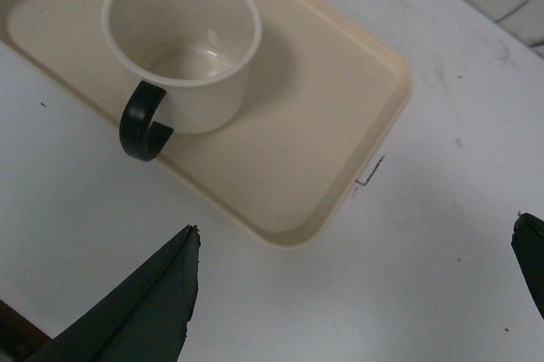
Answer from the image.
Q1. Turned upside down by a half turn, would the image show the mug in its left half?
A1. no

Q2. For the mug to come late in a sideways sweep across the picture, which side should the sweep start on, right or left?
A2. right

